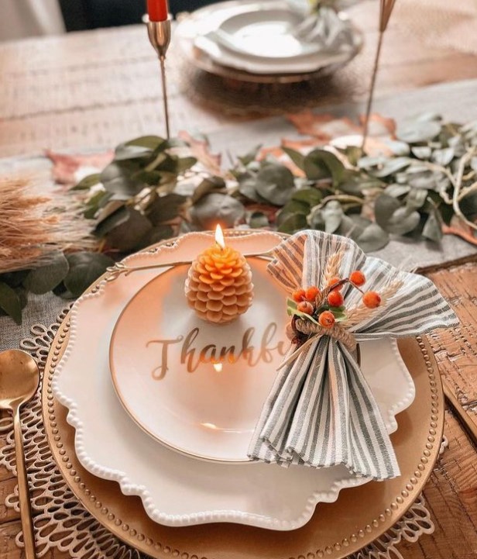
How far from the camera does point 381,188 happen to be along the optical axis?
70 centimetres

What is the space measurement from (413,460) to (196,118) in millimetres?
665

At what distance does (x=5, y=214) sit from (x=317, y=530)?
0.41 meters

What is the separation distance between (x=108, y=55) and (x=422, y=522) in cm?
97

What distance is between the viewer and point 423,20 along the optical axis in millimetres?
1134

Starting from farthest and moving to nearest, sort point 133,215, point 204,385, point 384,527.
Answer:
point 133,215 > point 204,385 > point 384,527

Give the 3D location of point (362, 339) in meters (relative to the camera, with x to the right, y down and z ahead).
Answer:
(0.10, 0.05, 0.43)

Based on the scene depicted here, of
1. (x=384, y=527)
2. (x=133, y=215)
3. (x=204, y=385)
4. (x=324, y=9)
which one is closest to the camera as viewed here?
(x=384, y=527)

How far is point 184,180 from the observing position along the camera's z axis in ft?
2.39

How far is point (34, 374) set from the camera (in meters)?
0.49

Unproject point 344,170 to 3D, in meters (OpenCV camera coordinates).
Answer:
(0.14, -0.14, 0.69)

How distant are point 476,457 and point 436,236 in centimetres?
28

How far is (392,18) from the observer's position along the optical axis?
3.77 feet

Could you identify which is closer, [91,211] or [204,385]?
[204,385]

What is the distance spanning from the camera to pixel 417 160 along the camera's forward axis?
72 centimetres

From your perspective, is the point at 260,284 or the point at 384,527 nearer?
the point at 384,527

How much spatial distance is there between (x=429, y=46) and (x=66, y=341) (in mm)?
954

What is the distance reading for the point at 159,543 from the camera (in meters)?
0.36

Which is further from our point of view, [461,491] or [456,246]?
[456,246]

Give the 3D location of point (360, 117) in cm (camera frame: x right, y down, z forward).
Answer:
(20, -27, 89)

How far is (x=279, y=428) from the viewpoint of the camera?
1.22 ft

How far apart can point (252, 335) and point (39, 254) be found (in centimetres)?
25

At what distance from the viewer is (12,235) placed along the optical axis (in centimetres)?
54
